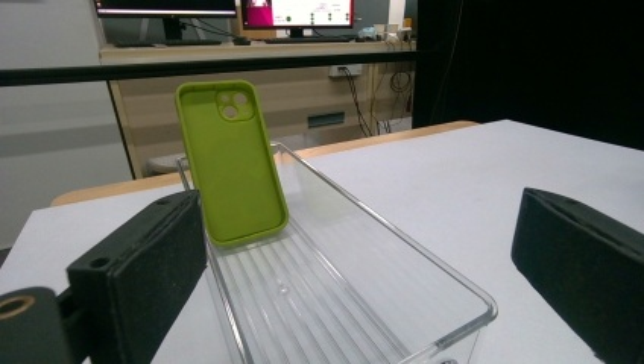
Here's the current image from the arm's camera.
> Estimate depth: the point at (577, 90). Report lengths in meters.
1.157 metres
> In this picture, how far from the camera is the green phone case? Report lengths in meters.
0.308 metres
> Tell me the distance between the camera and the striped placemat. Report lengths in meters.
Not in the image
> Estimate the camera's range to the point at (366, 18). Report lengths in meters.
3.084 metres
